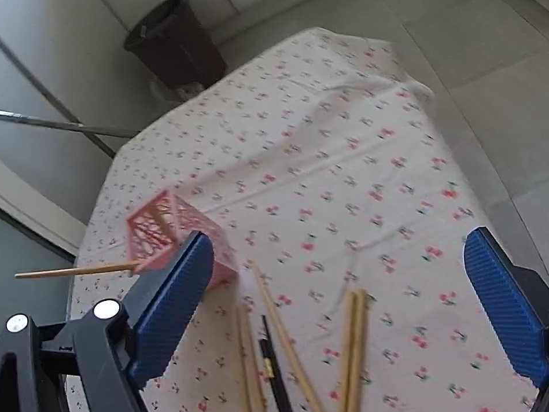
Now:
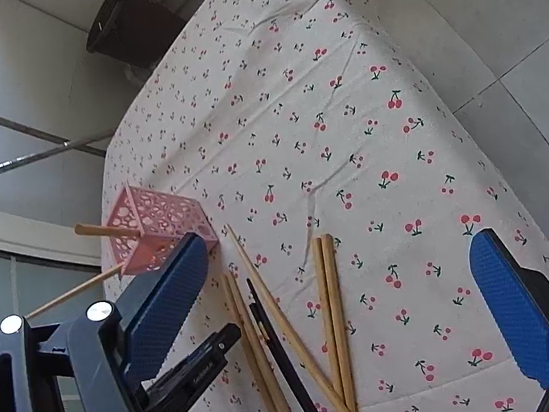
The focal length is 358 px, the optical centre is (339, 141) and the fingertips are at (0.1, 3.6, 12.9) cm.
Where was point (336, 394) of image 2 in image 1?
out of view
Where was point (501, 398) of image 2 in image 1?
out of view
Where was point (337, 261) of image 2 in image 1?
[367, 316]
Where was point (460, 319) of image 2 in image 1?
[476, 380]
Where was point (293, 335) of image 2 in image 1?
[303, 376]
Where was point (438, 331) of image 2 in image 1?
[453, 390]
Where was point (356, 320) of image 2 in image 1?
[374, 372]
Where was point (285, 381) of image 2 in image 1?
out of view
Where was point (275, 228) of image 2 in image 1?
[308, 275]
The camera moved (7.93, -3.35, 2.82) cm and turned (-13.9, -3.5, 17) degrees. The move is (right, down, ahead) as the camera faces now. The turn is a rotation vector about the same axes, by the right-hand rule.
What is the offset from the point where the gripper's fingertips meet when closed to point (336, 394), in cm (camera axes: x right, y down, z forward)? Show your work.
Match in image 1: out of view, so can't triangulate
Depth ≈ 24.1 cm
Right of the camera ≈ -0.2 cm
Down from the camera ≈ 21.0 cm
From the fingertips = (right, down, depth) - fingertips = (-0.2, 21.0, 24.1) - (0.1, 3.6, 12.9) = (-0.3, 17.4, 11.2) cm
Between the fingers? no
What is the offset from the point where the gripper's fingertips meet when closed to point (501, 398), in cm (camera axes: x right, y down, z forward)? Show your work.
Match in image 1: out of view, so can't triangulate
Depth ≈ 18.3 cm
Right of the camera ≈ 11.4 cm
Down from the camera ≈ 18.1 cm
From the fingertips = (right, down, depth) - fingertips = (11.4, 18.1, 18.3) - (0.1, 3.6, 12.9) = (11.3, 14.5, 5.4) cm
Between the fingers? no
